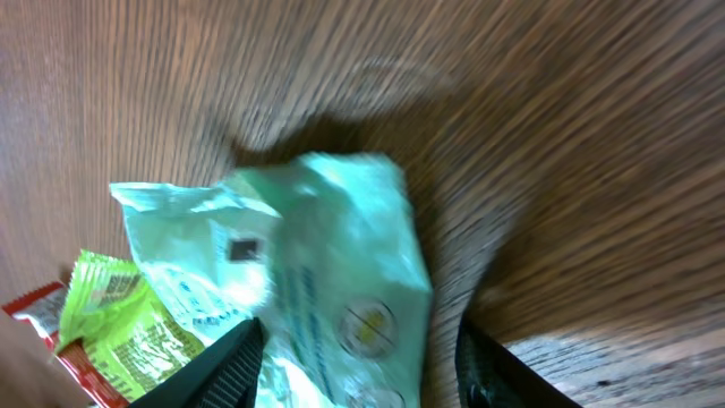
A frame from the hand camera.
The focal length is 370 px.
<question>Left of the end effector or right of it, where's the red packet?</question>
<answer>left</answer>
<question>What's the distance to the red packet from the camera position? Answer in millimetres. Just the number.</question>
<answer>220</answer>
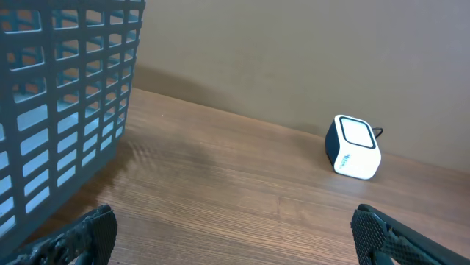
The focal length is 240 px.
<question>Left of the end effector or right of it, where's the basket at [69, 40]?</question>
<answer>left</answer>
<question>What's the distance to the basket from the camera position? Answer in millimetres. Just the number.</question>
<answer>188</answer>
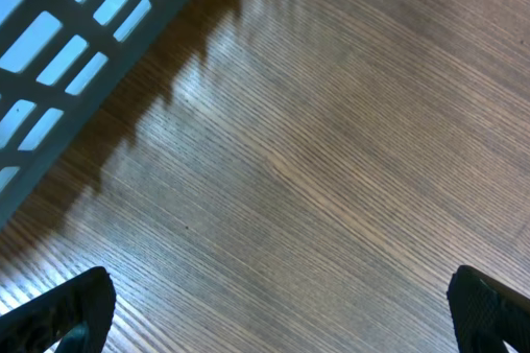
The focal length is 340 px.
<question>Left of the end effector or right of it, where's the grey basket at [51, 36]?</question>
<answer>left</answer>
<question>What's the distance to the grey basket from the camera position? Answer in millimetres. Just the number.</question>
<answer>135</answer>
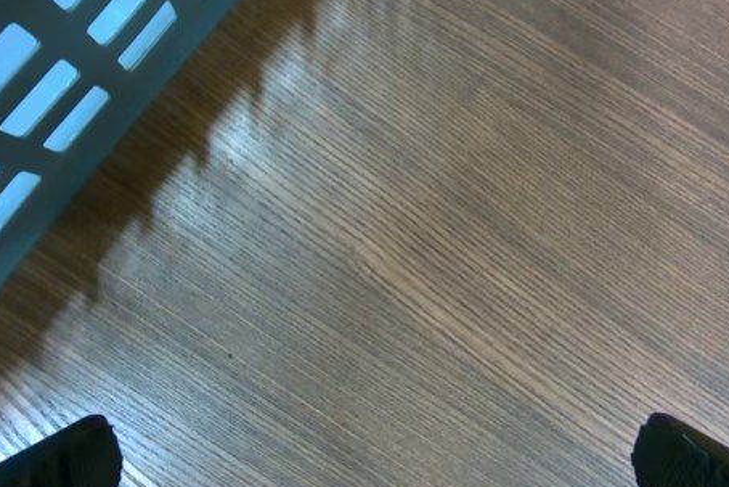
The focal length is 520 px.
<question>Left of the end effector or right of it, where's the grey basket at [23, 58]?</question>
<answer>left</answer>
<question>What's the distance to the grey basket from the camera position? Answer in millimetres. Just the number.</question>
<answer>138</answer>
